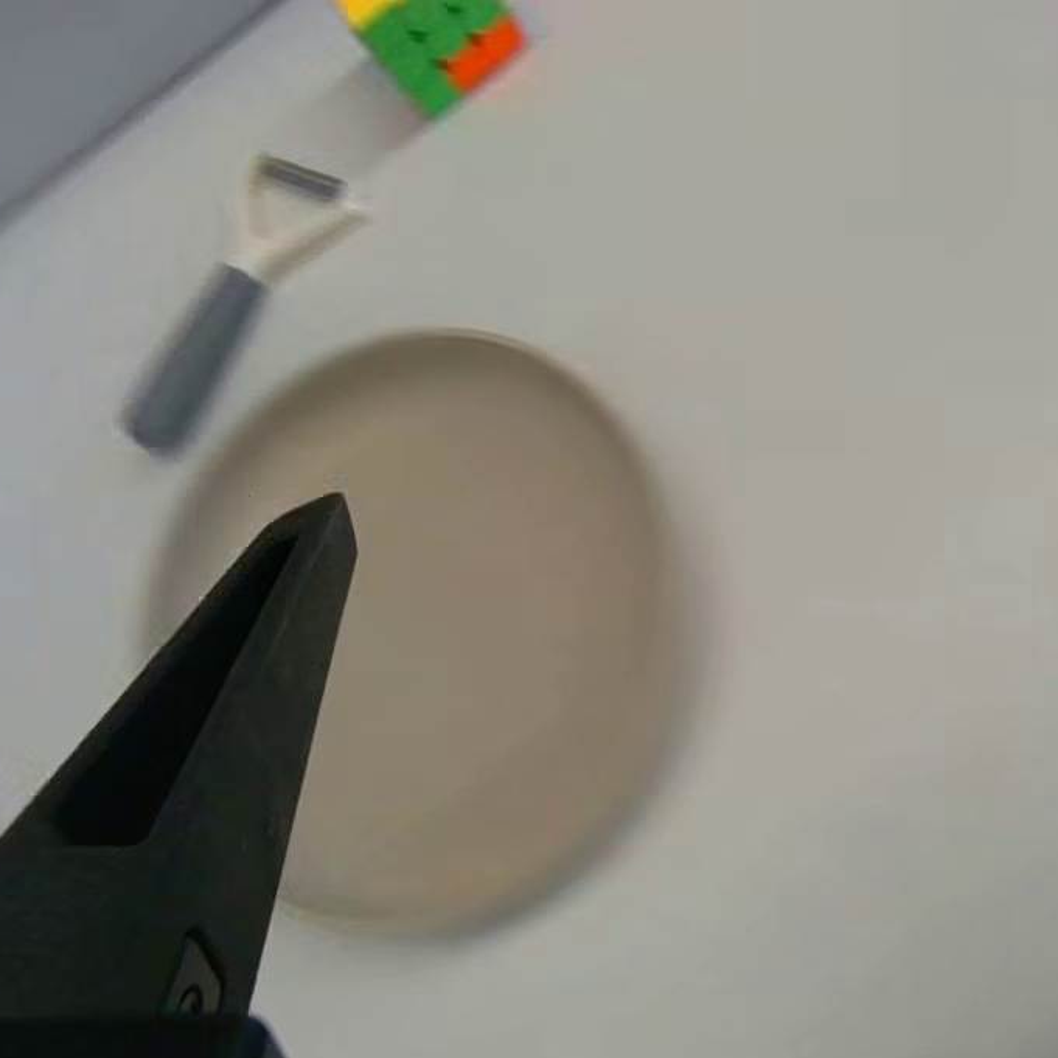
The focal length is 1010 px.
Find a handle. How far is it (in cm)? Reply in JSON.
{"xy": [167, 409], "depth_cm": 41.8}
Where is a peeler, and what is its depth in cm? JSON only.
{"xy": [269, 246], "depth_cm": 44.1}
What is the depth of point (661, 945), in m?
0.32
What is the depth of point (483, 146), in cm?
42.1
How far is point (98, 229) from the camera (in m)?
0.48
